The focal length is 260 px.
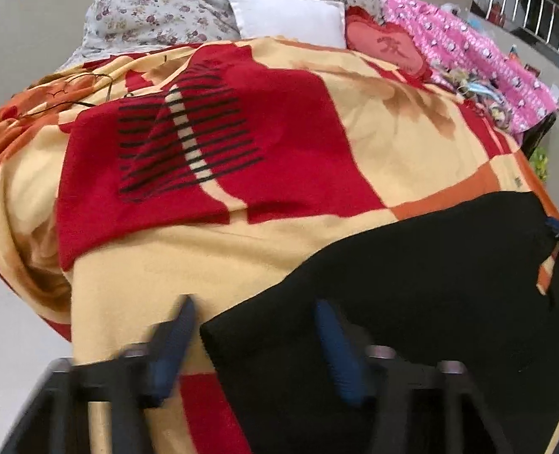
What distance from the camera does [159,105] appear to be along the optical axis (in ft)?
0.494

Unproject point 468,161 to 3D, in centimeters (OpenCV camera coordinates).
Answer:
(23.8, -8.4, 25.2)

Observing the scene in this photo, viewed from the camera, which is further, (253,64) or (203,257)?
(253,64)

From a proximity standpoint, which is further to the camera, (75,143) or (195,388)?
(75,143)

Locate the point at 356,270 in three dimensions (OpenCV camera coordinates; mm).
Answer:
(44, 24, 140)

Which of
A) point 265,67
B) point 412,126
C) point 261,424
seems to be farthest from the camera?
point 412,126

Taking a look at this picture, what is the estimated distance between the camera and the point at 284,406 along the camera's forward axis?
0.306 feet

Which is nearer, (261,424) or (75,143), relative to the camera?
(261,424)

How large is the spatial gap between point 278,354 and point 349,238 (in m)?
0.079

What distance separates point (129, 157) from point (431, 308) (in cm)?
21.9

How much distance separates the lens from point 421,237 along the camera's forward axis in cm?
17.0

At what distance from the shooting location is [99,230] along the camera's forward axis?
0.421ft

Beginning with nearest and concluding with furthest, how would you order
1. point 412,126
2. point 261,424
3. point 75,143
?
1. point 261,424
2. point 75,143
3. point 412,126

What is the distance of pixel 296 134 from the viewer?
0.198 metres

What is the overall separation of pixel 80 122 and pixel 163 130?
2.57 inches

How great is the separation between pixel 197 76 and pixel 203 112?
1.25 inches

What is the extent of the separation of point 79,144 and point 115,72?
255 mm

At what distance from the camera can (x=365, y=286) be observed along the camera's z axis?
0.136 meters

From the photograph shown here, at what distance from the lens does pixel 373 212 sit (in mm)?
186

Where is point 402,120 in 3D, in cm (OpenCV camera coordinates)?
(12.9, -11.1, 23.1)

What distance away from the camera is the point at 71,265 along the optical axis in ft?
0.392

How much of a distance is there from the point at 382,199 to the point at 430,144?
113 millimetres

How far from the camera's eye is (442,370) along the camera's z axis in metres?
0.064
